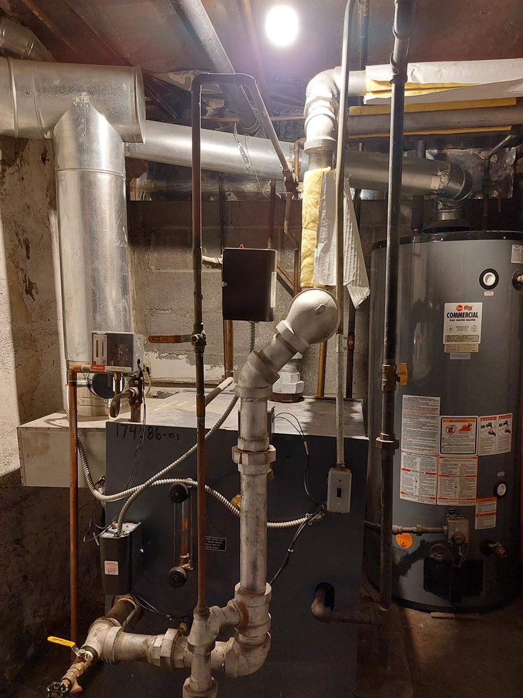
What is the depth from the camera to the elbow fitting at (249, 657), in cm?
128.0
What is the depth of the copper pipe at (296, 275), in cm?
230.0
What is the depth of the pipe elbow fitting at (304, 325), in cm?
123.5
